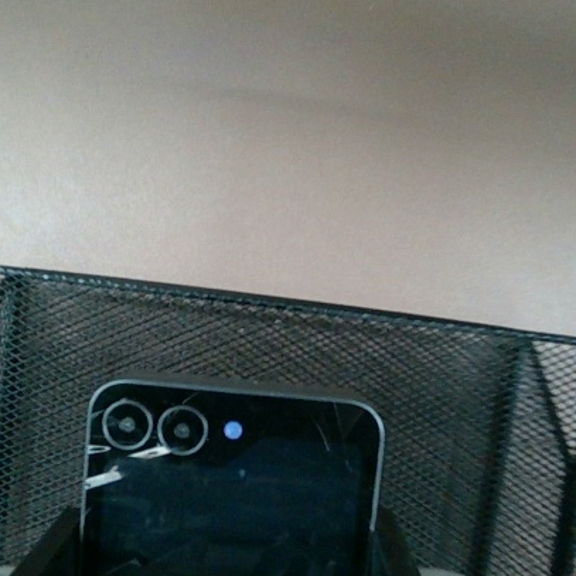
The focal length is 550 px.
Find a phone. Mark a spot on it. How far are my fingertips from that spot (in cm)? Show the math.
Where the fingertips would meet: at (232, 529), depth ≈ 16.4 cm
Phone: at (231, 491), depth ≈ 13.7 cm
Forward = object depth - fingertip depth = 13.7 - 16.4 = -2.7 cm
Right of the fingertips ≈ 0.2 cm
Down from the fingertips ≈ -1.9 cm
Distance = √(forward² + right² + down²) = √((-2.7)² + 0.2² + (-1.9)²) = 3.3 cm
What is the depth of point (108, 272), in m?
0.25
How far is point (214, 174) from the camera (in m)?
0.25
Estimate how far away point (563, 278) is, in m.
0.26
